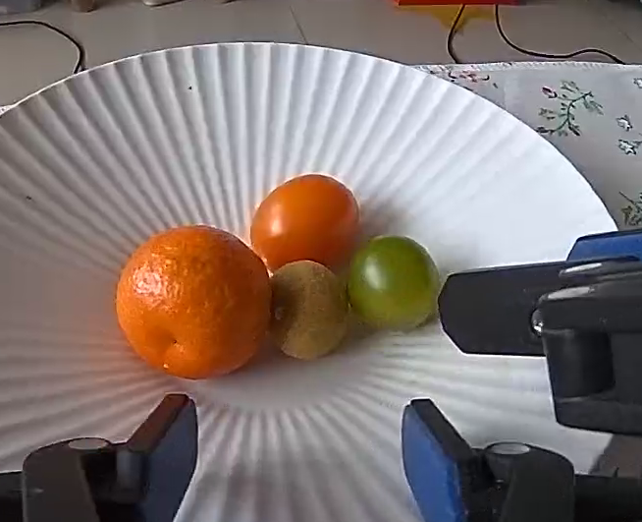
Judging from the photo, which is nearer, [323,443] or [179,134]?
[323,443]

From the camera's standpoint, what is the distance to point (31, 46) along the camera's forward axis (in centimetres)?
96.7

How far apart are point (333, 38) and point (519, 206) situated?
872 mm

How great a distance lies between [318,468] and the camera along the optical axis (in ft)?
0.56

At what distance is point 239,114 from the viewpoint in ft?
0.84

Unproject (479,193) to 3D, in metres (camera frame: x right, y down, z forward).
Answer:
(0.052, -0.022, 0.235)

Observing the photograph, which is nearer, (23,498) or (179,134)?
(23,498)

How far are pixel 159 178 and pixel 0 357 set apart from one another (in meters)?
0.09

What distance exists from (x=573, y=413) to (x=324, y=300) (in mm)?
110

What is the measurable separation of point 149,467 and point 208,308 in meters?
0.08

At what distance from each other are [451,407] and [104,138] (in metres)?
0.14

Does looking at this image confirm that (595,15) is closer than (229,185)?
No

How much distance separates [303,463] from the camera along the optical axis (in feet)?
0.56

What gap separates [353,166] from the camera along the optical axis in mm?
251

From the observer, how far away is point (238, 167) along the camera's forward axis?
25.1 cm

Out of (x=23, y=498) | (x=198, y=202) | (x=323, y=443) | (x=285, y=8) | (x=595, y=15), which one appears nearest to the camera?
(x=23, y=498)

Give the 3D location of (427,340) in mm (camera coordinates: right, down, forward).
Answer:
(31, 23, 209)

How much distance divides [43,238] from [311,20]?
3.072 feet

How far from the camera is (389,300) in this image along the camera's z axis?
0.20 metres

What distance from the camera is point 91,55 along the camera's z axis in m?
0.96

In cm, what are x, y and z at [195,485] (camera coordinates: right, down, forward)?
(-2.9, 5.2, 16.1)

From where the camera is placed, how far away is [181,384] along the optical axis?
19.9 cm

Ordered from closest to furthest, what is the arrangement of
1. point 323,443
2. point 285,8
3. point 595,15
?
point 323,443
point 285,8
point 595,15
